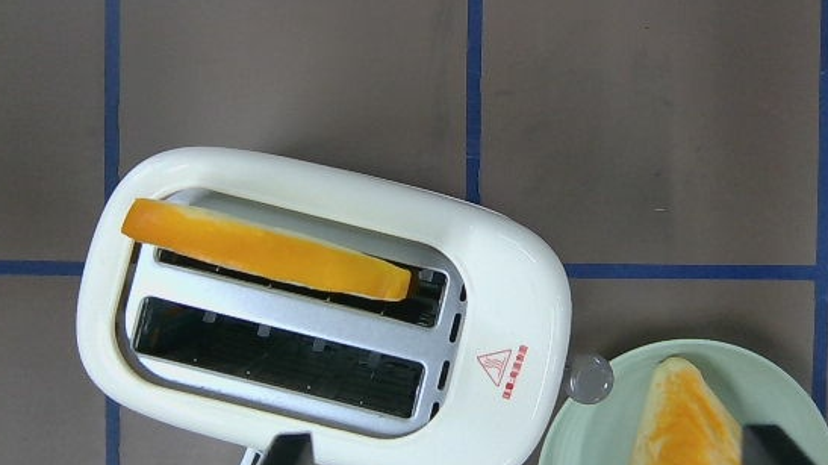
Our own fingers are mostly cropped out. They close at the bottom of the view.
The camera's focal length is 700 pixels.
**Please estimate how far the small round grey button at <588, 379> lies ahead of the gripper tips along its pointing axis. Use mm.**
171 mm

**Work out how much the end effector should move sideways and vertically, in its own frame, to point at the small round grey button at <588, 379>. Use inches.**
right 1.7 in, down 2.0 in

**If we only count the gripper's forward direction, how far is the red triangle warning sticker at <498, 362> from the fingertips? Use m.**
0.150 m

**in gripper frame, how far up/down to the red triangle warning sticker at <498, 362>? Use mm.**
down 36 mm

